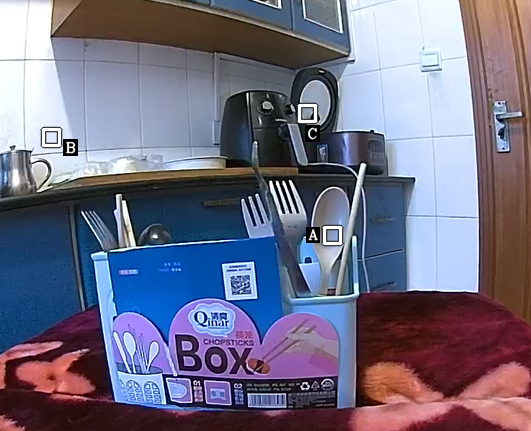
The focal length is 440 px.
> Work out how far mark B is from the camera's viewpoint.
approx. 1186 mm
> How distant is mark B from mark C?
approx. 938 mm
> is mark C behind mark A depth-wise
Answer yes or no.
yes
